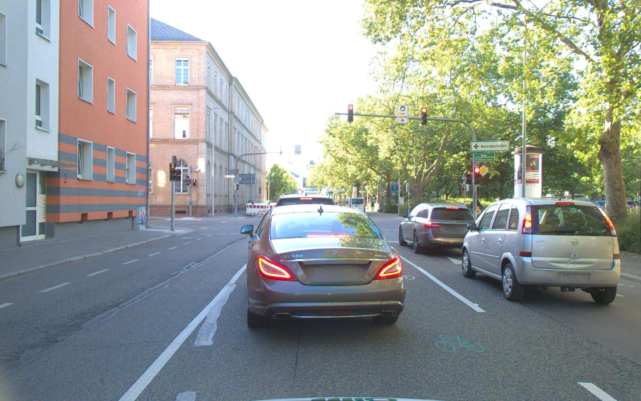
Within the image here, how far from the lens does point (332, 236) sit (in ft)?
20.3

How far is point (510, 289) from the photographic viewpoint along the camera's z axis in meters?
8.68

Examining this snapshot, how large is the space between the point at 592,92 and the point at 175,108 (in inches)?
1376

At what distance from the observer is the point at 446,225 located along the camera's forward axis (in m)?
15.2

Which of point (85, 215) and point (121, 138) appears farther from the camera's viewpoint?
point (121, 138)

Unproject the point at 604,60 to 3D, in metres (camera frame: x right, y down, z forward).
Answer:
(6.67, -3.10, 12.87)

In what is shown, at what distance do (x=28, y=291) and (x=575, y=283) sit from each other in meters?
8.94

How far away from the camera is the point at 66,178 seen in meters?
18.4

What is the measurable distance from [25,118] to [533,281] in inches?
567

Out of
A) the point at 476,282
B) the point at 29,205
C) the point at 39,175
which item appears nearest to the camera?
the point at 476,282

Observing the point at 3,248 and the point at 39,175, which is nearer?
the point at 3,248

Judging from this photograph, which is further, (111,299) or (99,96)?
(99,96)

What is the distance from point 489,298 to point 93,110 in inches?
674

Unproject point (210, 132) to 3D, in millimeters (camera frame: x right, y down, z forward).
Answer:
(-9973, -5367, 46708)

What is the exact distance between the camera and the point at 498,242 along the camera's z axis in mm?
9322

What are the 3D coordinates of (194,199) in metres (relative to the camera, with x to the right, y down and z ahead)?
(-10.71, 0.22, 44.13)

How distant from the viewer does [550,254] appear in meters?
8.11

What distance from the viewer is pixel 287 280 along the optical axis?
5630mm

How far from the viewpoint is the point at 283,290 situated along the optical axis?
18.2 ft

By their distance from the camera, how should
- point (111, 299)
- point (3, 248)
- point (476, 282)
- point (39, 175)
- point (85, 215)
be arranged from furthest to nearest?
1. point (85, 215)
2. point (39, 175)
3. point (3, 248)
4. point (476, 282)
5. point (111, 299)

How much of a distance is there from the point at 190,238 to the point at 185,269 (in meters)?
9.91

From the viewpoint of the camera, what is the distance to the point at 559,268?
26.4 ft

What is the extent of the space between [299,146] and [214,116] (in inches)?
319
